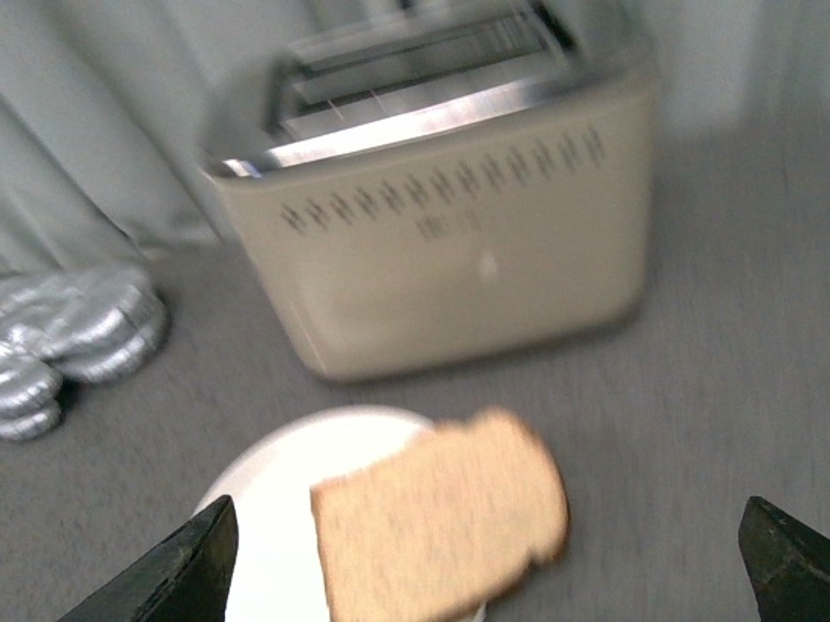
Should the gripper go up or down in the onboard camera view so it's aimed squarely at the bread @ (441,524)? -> down
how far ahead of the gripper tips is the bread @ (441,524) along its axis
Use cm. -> about 16.1cm
